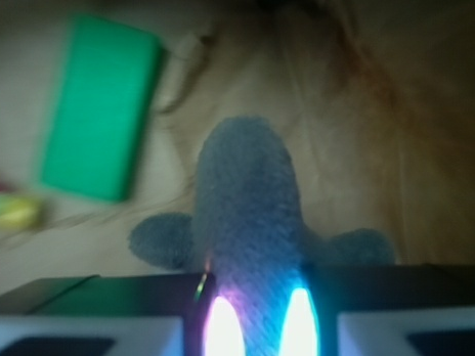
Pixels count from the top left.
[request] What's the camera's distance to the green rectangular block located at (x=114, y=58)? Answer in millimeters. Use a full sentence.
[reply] The green rectangular block located at (x=114, y=58) lies at roughly 113 millimeters from the camera.
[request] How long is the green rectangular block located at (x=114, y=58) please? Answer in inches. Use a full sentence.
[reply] The longest measurement of the green rectangular block located at (x=114, y=58) is around 2.3 inches.
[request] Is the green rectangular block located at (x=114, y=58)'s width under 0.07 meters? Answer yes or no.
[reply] yes
